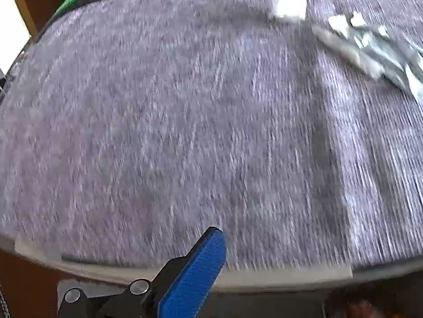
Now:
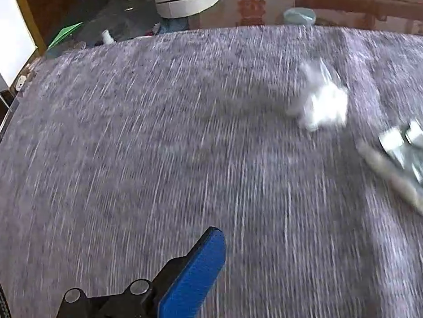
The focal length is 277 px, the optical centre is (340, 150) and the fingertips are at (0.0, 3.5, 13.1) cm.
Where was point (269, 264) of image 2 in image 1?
[239, 101]
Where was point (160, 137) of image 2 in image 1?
[162, 40]
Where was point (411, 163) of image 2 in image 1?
[353, 36]
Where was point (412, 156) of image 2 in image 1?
[354, 32]
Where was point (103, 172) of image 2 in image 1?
[113, 67]
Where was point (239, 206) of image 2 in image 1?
[220, 69]
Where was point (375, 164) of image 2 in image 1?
[325, 39]
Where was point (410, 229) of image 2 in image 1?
[355, 81]
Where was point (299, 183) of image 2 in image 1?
[267, 53]
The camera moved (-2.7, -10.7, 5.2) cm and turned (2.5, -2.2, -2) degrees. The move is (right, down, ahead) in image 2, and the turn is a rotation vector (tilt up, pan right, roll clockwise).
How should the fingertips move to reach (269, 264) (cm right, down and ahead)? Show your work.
In image 1: (239, 101)
Lens distortion: too large to triangulate
Estimated depth ≈ 16.5 cm
Right of the camera ≈ -4.6 cm
Down from the camera ≈ 7.4 cm
Offset = (right, down, depth) - fingertips = (-4.6, 7.4, 16.5) - (0.0, 3.5, 13.1) = (-4.6, 3.9, 3.4) cm
If I closed now, would that point be between the fingertips? no
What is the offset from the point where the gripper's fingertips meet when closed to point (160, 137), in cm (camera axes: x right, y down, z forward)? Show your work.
In image 1: (162, 40)
Lens distortion: too large to triangulate
Estimated depth ≈ 20.3 cm
Right of the camera ≈ -15.6 cm
Down from the camera ≈ -1.1 cm
Offset = (right, down, depth) - fingertips = (-15.6, -1.1, 20.3) - (0.0, 3.5, 13.1) = (-15.6, -4.6, 7.2) cm
If I closed now, would that point be between the fingertips? no
